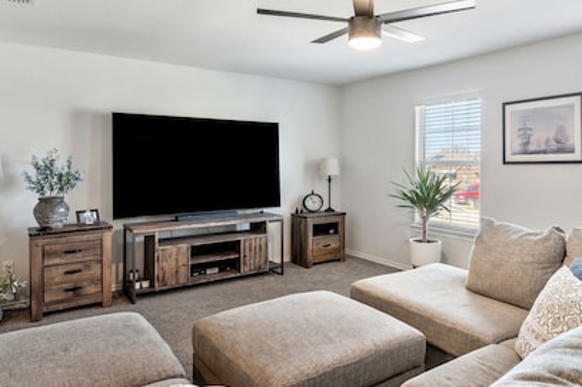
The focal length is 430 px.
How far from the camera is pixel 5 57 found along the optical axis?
407cm

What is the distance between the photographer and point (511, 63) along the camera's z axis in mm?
3774

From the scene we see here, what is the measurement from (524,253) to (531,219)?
1611 millimetres

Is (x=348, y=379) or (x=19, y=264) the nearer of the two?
(x=348, y=379)

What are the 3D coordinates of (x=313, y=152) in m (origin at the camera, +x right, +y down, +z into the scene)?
(0.34, -0.58, 5.86)

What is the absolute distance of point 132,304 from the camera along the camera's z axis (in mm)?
4169

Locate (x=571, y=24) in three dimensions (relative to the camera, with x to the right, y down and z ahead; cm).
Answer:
(221, -133, 303)

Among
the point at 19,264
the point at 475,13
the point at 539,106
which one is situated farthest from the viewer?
the point at 19,264

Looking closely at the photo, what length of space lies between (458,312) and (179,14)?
274 cm

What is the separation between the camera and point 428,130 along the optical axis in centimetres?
481

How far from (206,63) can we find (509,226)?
138 inches

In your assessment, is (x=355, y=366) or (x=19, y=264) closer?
(x=355, y=366)

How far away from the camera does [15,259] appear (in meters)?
4.26

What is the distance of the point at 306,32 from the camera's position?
134 inches

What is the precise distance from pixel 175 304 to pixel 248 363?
2.39m

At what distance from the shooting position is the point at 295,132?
18.6 feet

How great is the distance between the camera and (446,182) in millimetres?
4587

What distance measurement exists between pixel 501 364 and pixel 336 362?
671 mm

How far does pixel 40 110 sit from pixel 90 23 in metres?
1.26

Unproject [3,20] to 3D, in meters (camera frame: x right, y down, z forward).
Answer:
(-2.14, -1.32, 3.40)

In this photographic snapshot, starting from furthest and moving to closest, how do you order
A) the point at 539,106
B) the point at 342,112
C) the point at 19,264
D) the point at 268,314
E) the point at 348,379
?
the point at 342,112 → the point at 19,264 → the point at 539,106 → the point at 268,314 → the point at 348,379

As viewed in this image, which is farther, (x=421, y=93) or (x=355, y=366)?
(x=421, y=93)

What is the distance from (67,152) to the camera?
440 cm
